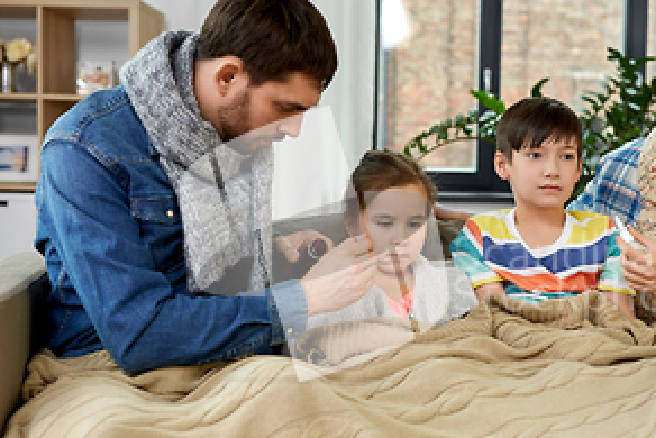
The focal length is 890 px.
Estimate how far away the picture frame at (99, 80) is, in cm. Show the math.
Edge pixels: (76, 77), (117, 77)
Real span ≈ 16.1 cm
Span in pixels = 117 − 76 = 41 px
Depth = focal length × real span ÷ span in pixels = 890 × 16.1 ÷ 41 = 349.5 cm
